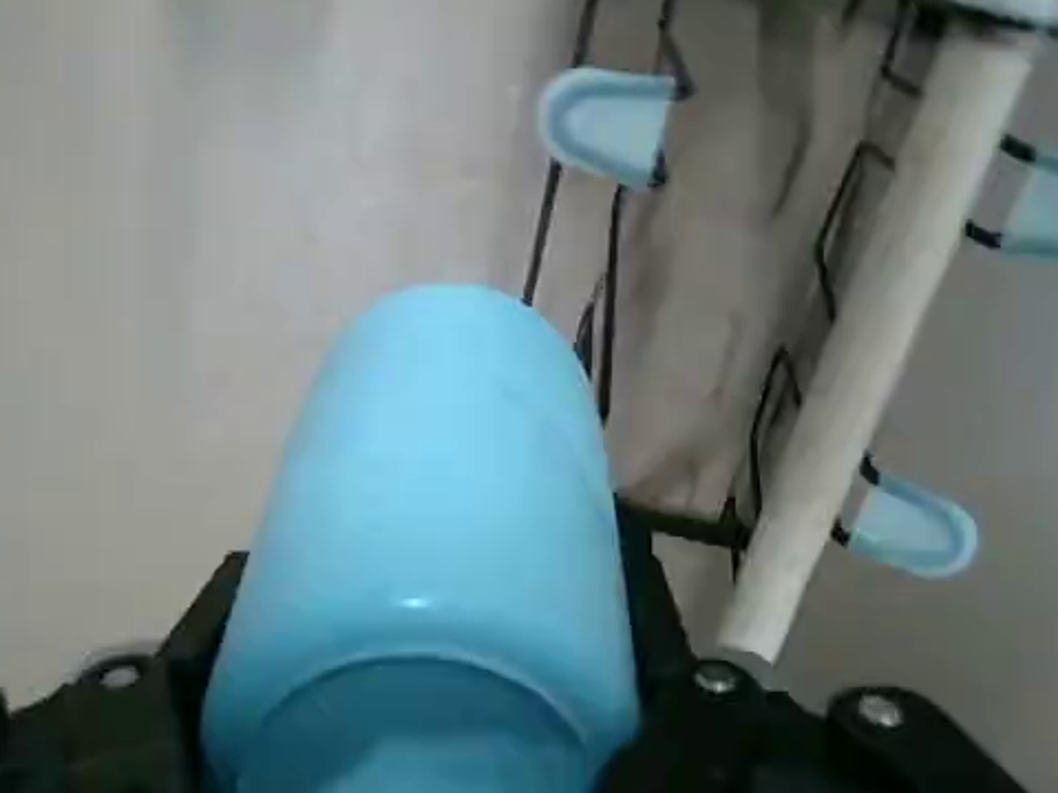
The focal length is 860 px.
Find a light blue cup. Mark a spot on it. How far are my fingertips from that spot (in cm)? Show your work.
Where the fingertips would meet: pixel (446, 588), depth ≈ 15.6 cm
Light blue cup: pixel (427, 661), depth ≈ 9.5 cm
Ahead = object depth − fingertip depth = 9.5 − 15.6 = -6.1 cm
Right of the fingertips ≈ 0.1 cm
Down from the fingertips ≈ -1.1 cm
Straight-line distance = √(ahead² + right² + down²) = √((-6.1)² + 0.1² + (-1.1)²) = 6.2 cm
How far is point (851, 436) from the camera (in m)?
0.160
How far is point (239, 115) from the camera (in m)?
0.330
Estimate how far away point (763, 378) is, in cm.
34.8
